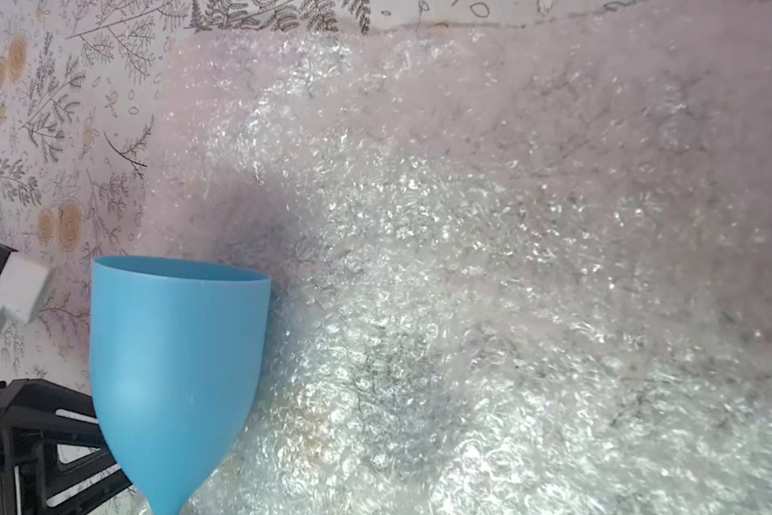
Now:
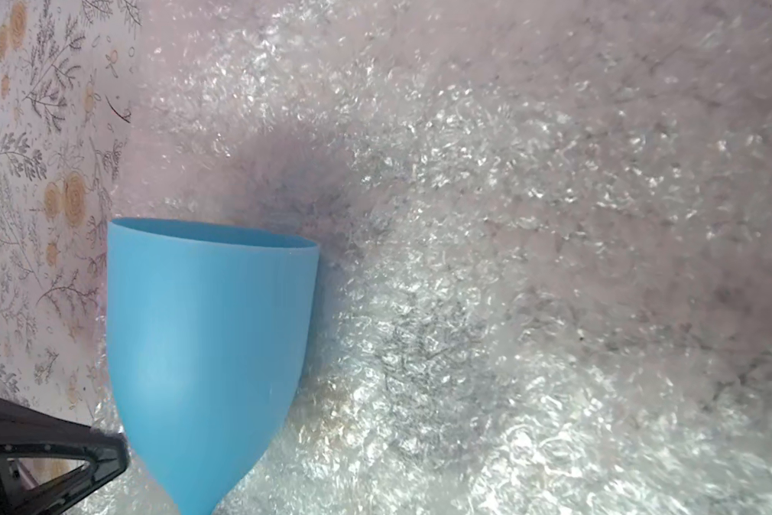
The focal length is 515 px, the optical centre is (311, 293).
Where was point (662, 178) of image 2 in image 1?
[575, 239]
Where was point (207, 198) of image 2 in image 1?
[205, 239]
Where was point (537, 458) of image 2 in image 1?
[484, 467]
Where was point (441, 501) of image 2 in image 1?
[406, 508]
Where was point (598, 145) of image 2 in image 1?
[527, 211]
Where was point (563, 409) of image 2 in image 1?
[504, 425]
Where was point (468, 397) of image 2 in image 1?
[428, 416]
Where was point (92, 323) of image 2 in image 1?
[82, 343]
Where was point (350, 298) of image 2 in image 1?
[327, 331]
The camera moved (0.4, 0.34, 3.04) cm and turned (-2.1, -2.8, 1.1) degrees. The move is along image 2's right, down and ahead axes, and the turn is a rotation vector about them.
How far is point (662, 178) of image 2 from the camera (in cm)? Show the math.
In image 1: (575, 239)
Lens distortion: small, but non-square pixels can throw off triangulation
Depth by eye ≈ 14.2 cm
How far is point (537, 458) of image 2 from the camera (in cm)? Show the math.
In image 1: (484, 467)
Lens distortion: small, but non-square pixels can throw off triangulation
Depth by eye ≈ 16.6 cm
